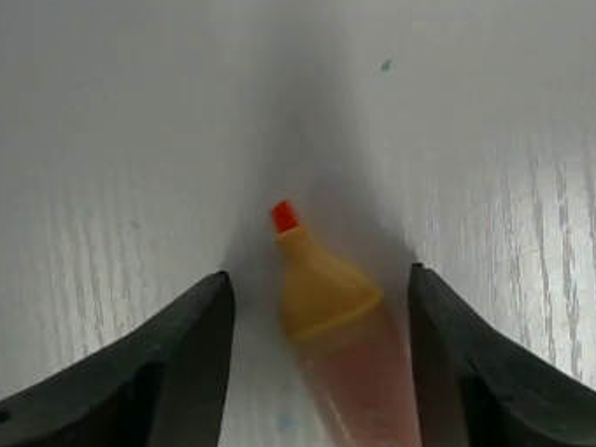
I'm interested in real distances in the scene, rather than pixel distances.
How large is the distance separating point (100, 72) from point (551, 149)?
96mm

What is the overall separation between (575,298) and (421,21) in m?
0.070

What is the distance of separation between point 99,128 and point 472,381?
9.6 cm

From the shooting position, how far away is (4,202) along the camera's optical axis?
0.492ft

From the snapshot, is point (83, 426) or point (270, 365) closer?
point (83, 426)

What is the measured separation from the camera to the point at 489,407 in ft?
0.250

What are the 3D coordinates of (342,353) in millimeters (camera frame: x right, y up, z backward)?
(10, -27, -146)

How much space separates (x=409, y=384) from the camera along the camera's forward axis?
0.492ft

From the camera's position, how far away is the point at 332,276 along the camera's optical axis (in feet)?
0.479

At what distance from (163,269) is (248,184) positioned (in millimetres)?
26

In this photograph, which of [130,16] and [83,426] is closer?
[83,426]

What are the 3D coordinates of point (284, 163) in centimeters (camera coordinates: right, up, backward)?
(-0.3, 1.3, -14.7)

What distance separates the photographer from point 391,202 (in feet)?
0.486

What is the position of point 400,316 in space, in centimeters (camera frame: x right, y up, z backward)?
(2.3, -2.0, -15.1)

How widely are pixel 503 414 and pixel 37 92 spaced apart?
11.6 cm

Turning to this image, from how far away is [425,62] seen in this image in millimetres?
142

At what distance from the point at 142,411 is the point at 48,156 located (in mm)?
78

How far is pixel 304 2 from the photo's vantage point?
141 mm

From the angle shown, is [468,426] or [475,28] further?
[475,28]

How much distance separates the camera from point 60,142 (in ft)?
0.484

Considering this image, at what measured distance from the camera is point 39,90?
0.146 metres
